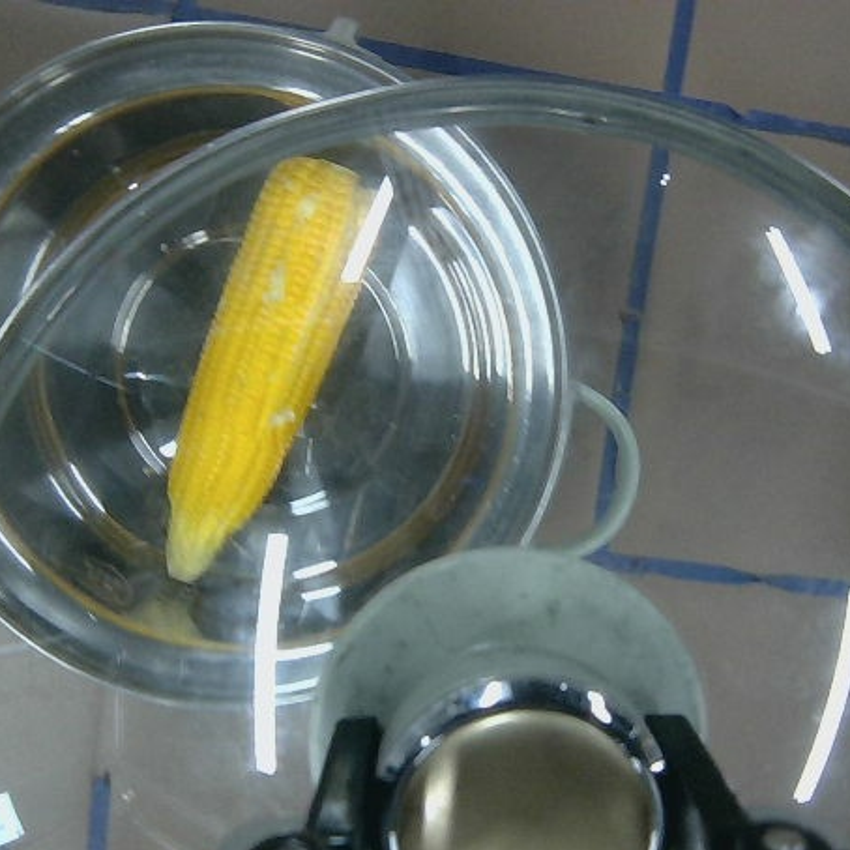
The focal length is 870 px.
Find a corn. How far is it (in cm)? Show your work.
Pixel: (285, 304)
Opposite edges: (178, 577), (338, 167)
Size in the image = √((338 − 178)² + (577 − 167)²) = 440 px
Physical size ≈ 18.0 cm
Distance from the camera = focal length × physical size ÷ size in the image = 870 × 18.0 ÷ 440 = 35.6 cm
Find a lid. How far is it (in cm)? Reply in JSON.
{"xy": [830, 532], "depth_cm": 47.6}
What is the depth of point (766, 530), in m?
0.473
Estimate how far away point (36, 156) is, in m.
0.303
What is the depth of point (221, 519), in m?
0.361
